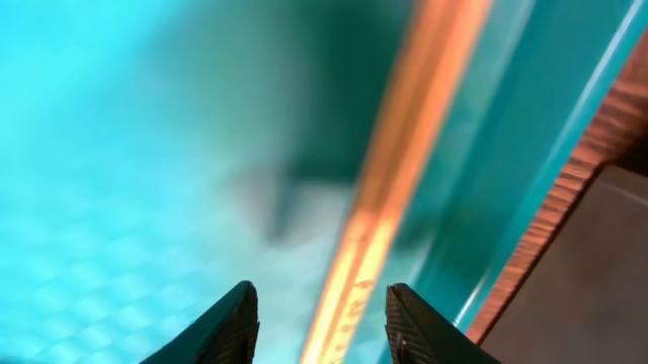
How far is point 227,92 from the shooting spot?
0.092 metres

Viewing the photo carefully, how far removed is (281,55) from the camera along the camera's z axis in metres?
0.086

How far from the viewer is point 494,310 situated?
11.9cm

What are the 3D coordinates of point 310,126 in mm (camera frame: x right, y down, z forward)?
(-3, -15, 94)

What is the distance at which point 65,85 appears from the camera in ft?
0.312

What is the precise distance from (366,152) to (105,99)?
3.07 inches

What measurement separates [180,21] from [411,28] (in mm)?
59

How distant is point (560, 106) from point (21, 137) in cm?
15.3

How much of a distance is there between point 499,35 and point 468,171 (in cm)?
3.6

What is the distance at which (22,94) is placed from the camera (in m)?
0.098

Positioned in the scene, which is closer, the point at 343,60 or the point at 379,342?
the point at 343,60

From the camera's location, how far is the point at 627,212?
3.20 inches

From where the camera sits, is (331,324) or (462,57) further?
(331,324)

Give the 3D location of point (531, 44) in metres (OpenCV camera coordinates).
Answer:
(0.050, -0.032, 0.078)

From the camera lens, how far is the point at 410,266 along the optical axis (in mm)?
111

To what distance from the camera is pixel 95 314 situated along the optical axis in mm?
138

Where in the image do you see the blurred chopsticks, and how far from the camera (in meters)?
[405,172], 0.096 meters
